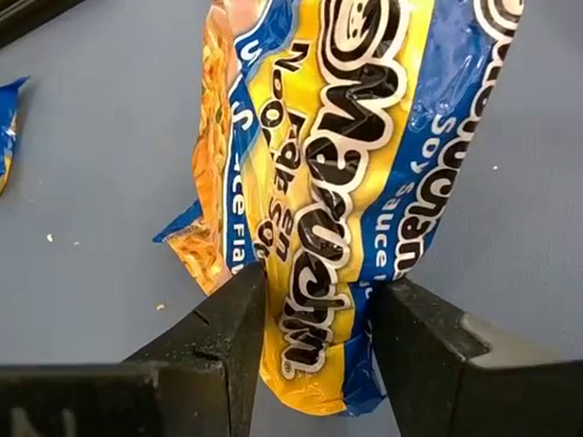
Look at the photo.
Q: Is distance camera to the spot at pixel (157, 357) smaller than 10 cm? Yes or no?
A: Yes
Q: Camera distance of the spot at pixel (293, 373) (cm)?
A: 10
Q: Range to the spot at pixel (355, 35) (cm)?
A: 7
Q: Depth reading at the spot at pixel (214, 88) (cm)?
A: 12
